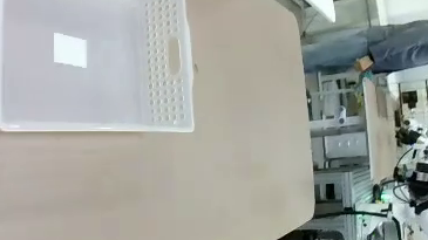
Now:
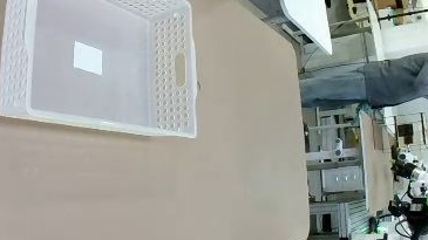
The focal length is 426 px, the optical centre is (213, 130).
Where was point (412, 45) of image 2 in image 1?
[414, 8]
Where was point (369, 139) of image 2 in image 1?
[373, 106]
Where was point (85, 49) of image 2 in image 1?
[65, 40]
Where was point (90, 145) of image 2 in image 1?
[77, 147]
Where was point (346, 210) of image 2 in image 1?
[350, 179]
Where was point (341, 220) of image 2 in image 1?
[345, 190]
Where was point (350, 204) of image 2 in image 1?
[354, 173]
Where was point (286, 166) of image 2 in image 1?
[290, 145]
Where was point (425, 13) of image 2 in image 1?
out of view
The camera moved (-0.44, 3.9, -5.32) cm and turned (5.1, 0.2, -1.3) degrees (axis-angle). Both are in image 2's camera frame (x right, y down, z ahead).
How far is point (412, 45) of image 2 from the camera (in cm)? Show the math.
In image 1: (414, 8)
Lens distortion: too large to triangulate
Depth ≈ 375.8 cm
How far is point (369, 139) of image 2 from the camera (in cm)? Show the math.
In image 1: (373, 106)
Lens distortion: too large to triangulate
Depth ≈ 247.3 cm
